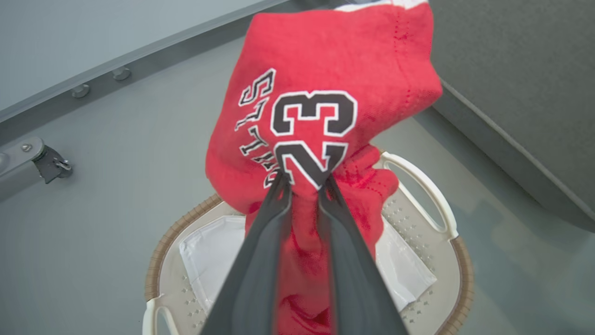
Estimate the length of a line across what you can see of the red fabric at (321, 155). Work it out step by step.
Physical span ≈ 9.4 cm
Edge pixels: (221, 114), (396, 186)
Apparent span = √((396 - 221)² + (186 - 114)²) = 189 px
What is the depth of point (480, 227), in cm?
39.1
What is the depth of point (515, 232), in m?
0.387
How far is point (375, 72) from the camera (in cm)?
9.0
